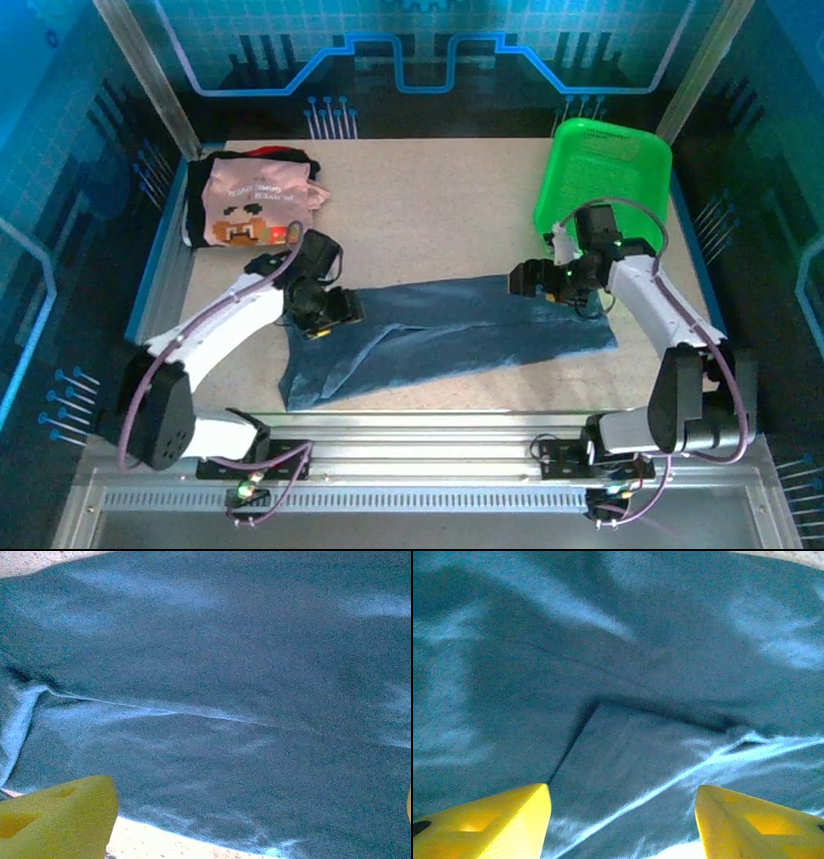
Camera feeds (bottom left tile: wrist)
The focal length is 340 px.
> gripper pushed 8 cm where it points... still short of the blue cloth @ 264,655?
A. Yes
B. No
A
